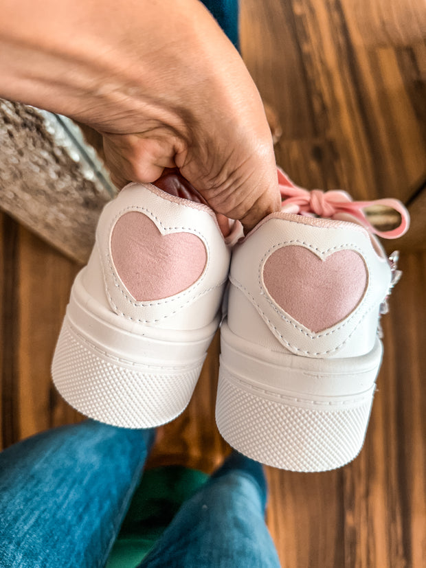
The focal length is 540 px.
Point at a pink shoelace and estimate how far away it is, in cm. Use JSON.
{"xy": [337, 206], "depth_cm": 27.5}
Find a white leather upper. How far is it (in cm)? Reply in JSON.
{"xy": [282, 321], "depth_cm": 24.1}
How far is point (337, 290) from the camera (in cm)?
23.6
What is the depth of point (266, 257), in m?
0.240
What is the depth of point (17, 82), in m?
0.169
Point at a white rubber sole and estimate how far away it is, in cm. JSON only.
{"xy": [126, 365], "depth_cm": 24.8}
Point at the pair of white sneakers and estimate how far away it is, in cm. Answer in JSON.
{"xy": [261, 330], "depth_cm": 24.7}
